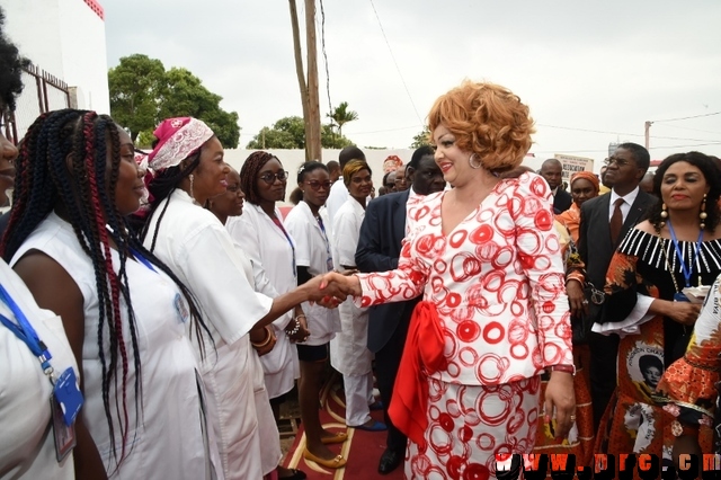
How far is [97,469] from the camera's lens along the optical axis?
4.34 feet

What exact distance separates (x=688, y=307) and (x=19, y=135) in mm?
10076

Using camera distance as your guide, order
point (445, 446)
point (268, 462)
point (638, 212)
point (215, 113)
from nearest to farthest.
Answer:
point (445, 446) → point (268, 462) → point (638, 212) → point (215, 113)

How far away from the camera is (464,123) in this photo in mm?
1916

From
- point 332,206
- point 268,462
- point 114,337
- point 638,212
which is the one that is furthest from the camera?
point 332,206

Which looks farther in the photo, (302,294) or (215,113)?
(215,113)

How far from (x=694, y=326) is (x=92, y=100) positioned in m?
16.1

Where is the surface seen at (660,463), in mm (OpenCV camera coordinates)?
(1603, 1194, 2627)

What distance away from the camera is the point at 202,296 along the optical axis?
1899mm

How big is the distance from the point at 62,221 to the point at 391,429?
271cm

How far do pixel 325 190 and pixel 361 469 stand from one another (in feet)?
7.26

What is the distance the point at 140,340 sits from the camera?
1544 millimetres

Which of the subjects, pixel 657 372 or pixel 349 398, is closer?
pixel 657 372

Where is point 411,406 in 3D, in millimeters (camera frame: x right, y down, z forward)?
(213, 689, 2041)

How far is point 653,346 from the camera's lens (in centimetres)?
275

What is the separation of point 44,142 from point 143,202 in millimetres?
647

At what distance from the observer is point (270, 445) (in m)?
2.44

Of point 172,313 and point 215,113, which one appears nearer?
point 172,313

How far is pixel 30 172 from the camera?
1475 millimetres

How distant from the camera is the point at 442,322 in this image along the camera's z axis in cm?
197

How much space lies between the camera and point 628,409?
286cm

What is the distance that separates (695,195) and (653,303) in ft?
2.11

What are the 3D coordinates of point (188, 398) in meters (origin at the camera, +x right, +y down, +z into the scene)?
(-0.58, 0.54, 1.67)
